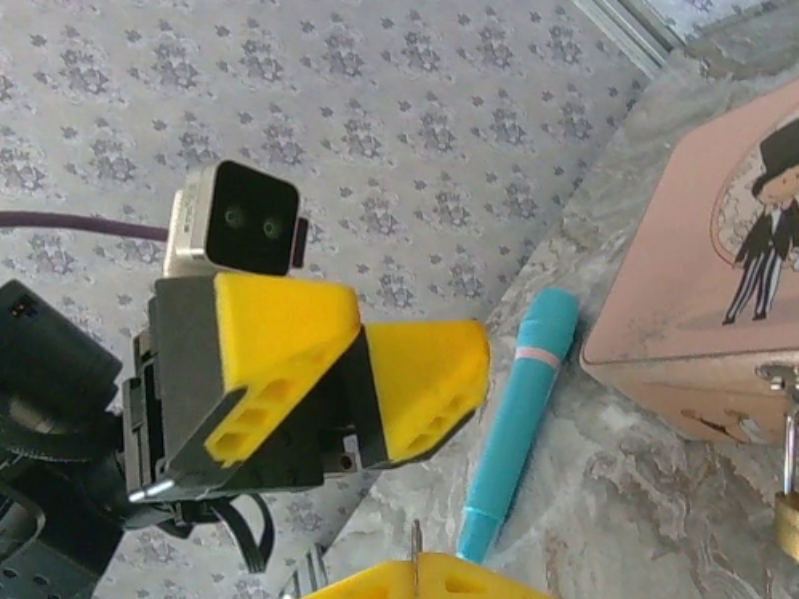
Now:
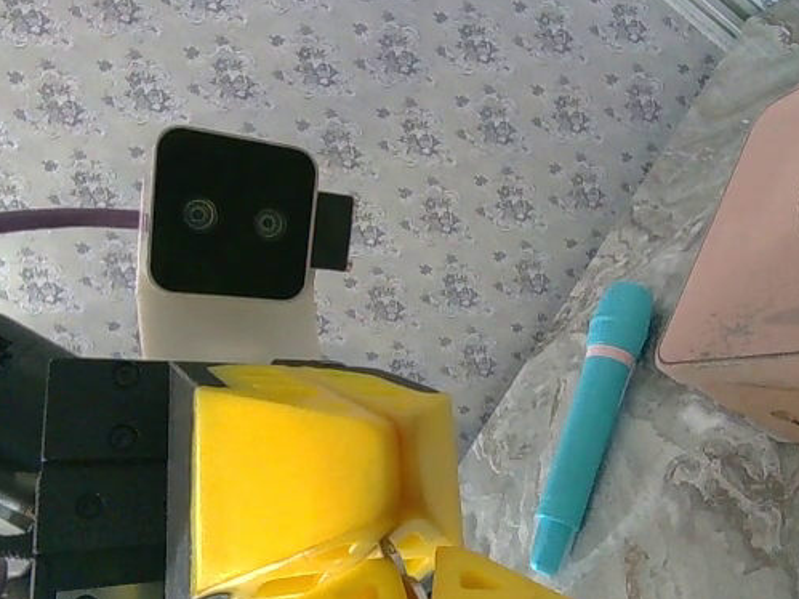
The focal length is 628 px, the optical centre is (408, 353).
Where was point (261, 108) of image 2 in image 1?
[204, 97]
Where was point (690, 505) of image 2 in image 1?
[607, 498]
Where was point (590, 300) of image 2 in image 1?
[520, 305]
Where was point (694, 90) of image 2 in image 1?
[622, 112]
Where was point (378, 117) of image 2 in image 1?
[322, 116]
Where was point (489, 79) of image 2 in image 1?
[431, 87]
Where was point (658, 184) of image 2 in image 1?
[587, 199]
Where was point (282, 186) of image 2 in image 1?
moved
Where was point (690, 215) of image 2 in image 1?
[615, 229]
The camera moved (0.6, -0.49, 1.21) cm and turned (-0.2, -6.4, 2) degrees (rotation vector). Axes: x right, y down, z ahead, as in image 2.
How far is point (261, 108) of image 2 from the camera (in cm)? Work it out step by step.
Match in image 1: (204, 97)
Lens distortion: small
Without the rotation = (204, 97) rotated by (0.2, 6.4, -2) degrees = (270, 108)
Shift in x = 270 - 261 = 9 px, too small to triangulate
Depth: about 65.4 cm
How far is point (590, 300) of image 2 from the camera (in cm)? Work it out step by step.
Match in image 1: (520, 305)
Lens distortion: small
Without the rotation = (520, 305) rotated by (0.2, 6.4, -2) degrees = (592, 296)
Shift in y = 296 - 300 = -4 px, too small to triangulate
Depth: about 63.5 cm
